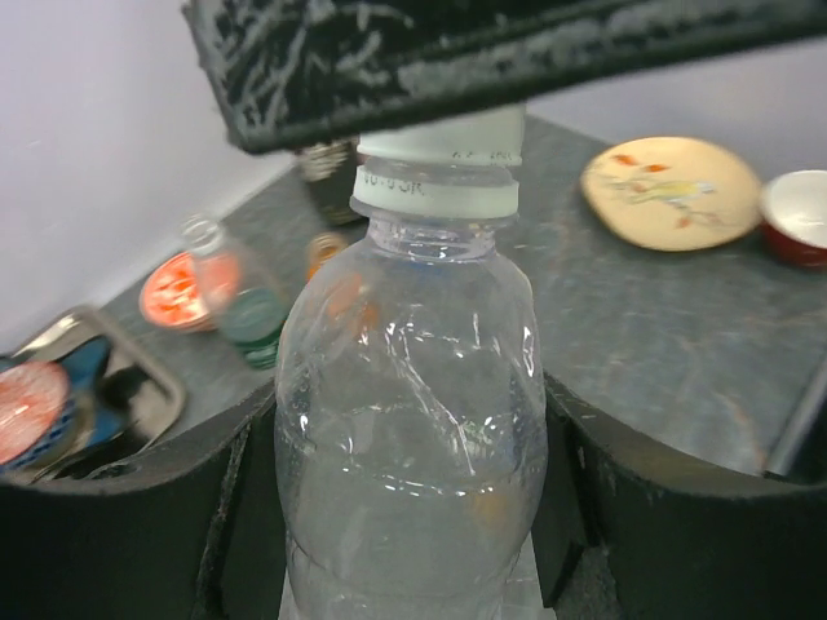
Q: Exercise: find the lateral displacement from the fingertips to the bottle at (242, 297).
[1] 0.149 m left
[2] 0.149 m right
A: 1
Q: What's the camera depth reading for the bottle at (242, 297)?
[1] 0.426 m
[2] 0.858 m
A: 1
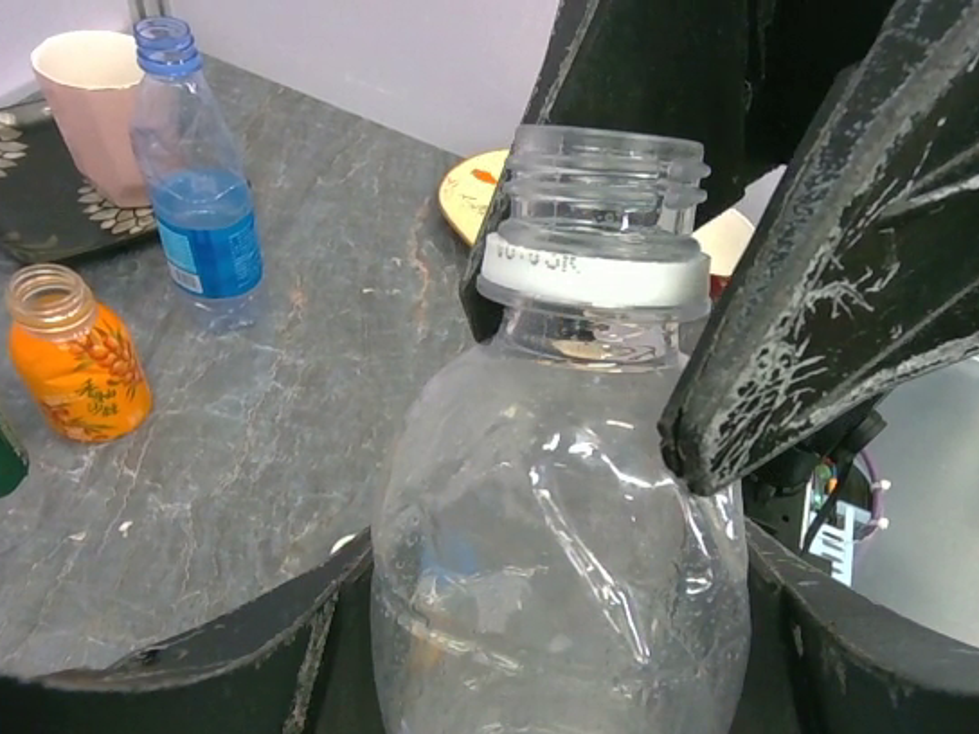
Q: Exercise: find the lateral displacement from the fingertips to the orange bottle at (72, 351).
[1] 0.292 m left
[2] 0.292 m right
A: 1
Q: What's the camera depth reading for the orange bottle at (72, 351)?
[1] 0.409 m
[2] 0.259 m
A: 1
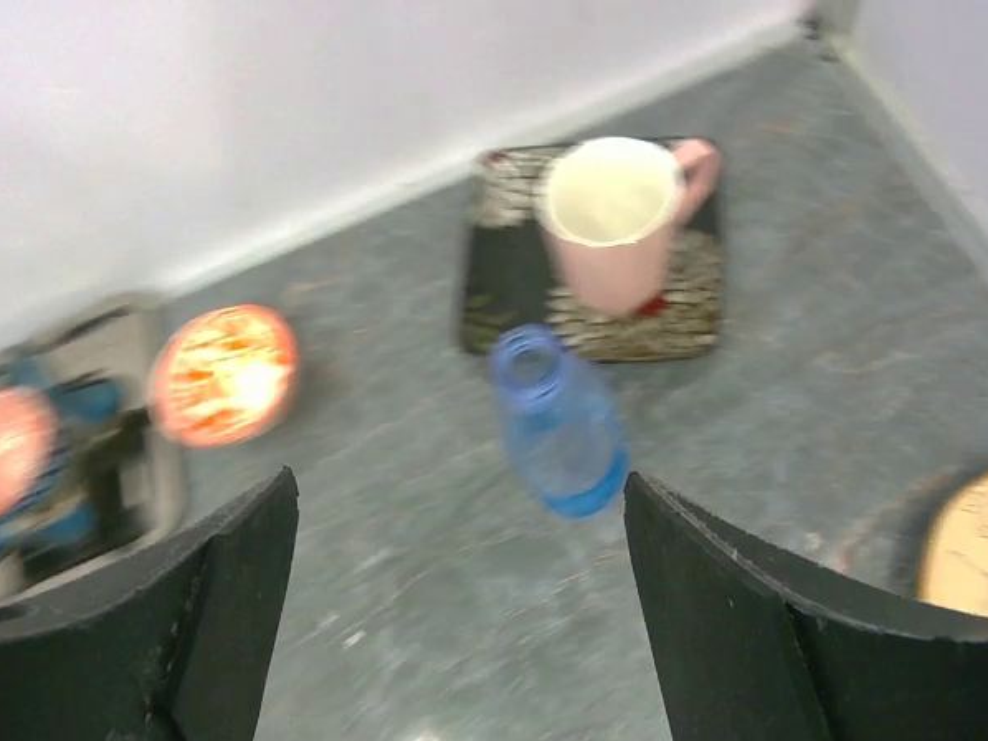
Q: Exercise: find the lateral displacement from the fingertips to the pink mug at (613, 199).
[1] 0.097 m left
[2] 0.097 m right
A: 2
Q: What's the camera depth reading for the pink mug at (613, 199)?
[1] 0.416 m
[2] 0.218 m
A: 1
